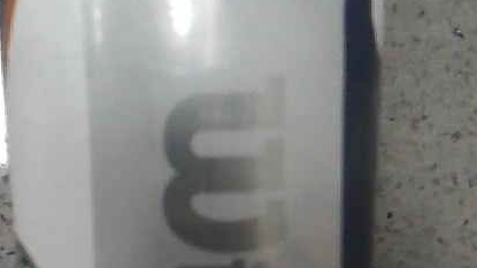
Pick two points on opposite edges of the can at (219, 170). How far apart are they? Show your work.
Real size ≈ 6.1 cm
Edges: (12, 170), (372, 170)
Apparent size = 372 − 12 = 360 px
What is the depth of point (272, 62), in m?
0.084
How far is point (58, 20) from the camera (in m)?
0.084
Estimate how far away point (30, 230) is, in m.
0.093
